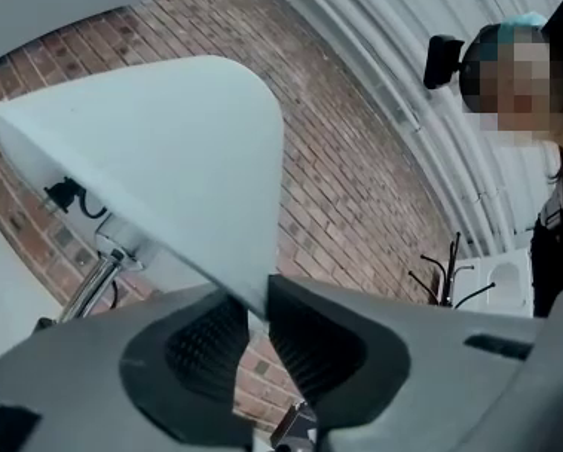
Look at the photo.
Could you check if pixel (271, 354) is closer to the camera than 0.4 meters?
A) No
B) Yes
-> A)
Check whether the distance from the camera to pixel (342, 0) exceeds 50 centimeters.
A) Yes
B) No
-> A)
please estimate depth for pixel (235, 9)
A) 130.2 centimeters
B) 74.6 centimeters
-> B)
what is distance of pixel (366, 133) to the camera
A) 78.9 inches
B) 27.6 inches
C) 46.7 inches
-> C)
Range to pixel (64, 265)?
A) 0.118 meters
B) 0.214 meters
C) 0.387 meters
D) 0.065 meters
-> C)
